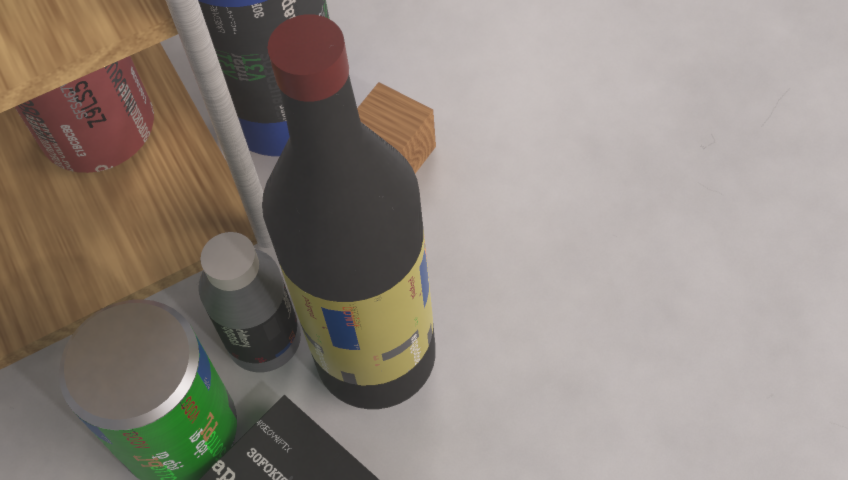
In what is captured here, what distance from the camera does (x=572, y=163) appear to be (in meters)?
0.749

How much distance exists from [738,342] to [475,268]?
0.171 meters

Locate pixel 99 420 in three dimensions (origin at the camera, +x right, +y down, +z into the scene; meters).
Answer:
(-0.166, 0.092, 0.560)

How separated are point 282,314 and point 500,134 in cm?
21.6

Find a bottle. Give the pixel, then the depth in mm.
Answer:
[248,303], 614 mm

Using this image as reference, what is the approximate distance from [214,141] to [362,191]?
0.299m

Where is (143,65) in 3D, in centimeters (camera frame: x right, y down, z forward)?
(-20.3, -12.6, 79.3)

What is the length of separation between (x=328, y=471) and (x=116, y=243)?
0.220 m

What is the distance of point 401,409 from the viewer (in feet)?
2.195

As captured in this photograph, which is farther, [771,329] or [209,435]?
[771,329]

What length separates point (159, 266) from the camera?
0.711 m

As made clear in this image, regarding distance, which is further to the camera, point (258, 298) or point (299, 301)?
point (258, 298)

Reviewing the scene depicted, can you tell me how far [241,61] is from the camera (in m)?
0.673

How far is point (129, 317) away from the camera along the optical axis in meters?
0.586

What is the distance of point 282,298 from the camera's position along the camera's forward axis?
637 mm

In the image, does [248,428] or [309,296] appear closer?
[309,296]

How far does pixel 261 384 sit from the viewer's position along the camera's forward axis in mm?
682

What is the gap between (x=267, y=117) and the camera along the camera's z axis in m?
0.724
